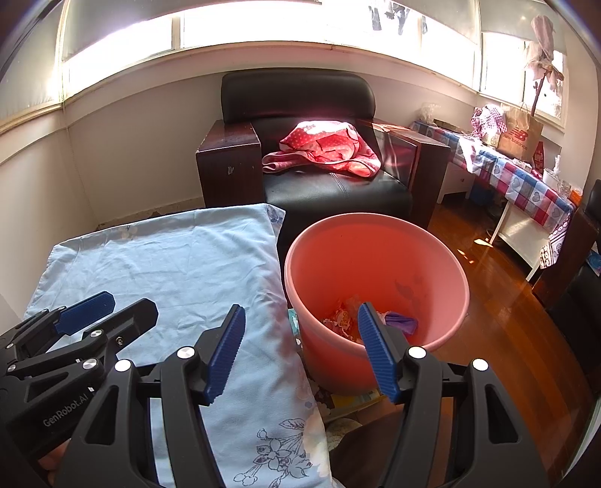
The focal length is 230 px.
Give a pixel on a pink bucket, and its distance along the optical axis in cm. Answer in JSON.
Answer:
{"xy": [443, 262], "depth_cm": 27.4}

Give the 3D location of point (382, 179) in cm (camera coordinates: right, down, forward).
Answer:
(31.3, -26.2, 83.6)

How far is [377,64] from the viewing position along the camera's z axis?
1043mm

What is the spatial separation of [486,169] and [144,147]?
195.6cm

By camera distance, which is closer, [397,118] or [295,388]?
[295,388]

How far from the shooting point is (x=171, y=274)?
0.292 metres

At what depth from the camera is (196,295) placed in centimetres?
26.6

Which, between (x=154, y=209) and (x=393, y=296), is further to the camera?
(x=154, y=209)

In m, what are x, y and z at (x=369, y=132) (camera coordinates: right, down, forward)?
(0.317, -0.541, 0.961)

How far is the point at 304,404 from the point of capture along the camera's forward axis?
17.3cm

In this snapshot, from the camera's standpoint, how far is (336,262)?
353 mm

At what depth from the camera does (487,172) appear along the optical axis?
0.972 meters

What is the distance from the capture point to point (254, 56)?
0.861 metres

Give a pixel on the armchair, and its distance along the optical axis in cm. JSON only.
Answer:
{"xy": [337, 187], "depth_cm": 76.5}

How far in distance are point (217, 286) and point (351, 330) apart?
0.795 ft

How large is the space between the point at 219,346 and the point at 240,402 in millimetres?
131

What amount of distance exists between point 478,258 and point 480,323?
0.458 m

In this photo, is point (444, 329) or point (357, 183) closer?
point (444, 329)

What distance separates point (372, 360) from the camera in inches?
3.56
